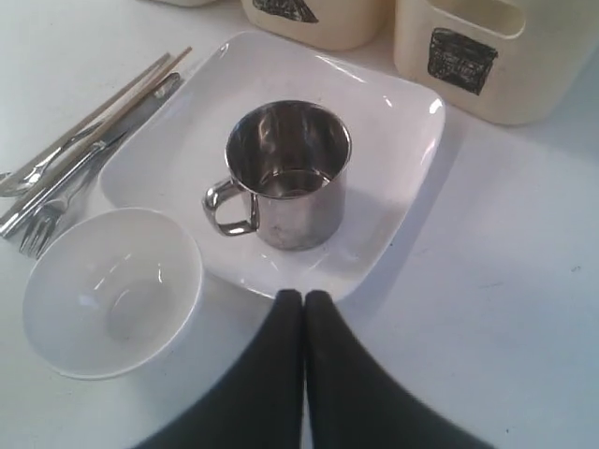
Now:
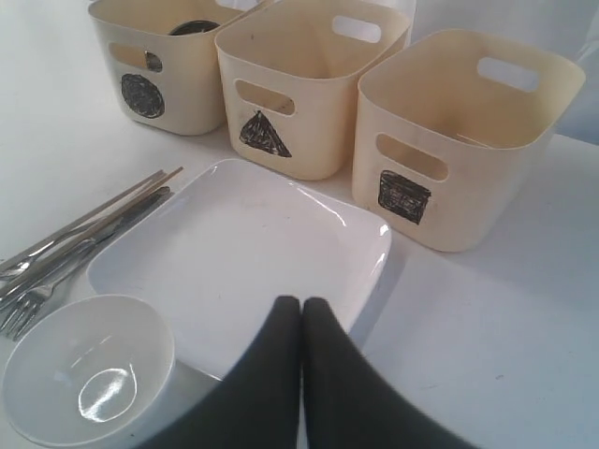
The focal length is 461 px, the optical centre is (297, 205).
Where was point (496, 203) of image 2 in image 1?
[583, 59]
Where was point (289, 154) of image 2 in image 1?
[315, 19]
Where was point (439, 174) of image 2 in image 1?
[510, 27]
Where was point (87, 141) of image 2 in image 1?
[81, 25]
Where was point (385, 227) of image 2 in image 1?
[437, 103]
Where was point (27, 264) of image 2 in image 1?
[37, 175]
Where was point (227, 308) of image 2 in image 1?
hidden
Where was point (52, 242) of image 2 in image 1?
[59, 149]
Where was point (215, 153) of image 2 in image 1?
[227, 26]
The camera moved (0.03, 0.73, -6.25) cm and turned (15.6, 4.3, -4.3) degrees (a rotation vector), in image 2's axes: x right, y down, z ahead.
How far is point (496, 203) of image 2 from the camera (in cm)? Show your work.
Same point in image 1: (583, 59)
Lens distortion: small
Corrected for the turn = (583, 59) rotated by (-15.6, -4.3, 4.3) degrees = (532, 211)
Shift in x = 532 - 496 = 36 px
Pixels from centre = 532 - 297 = 235 px
Depth = (focal length * move right - pixels from centre * move ahead) / shift = (461 * 0.03 - 235 * (-6.25)) / 36 = (13.83 - (-1468.75)) / 36 = 1482.58 / 36 = 41.2 cm
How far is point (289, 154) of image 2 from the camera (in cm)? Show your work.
Same point in image 1: (315, 19)
Lens distortion: small
Corrected for the turn = (315, 19) rotated by (-15.6, -4.3, 4.3) degrees = (289, 154)
Shift in x = 289 - 289 = 0 px, too small to triangulate
Depth ~ 54.1 cm
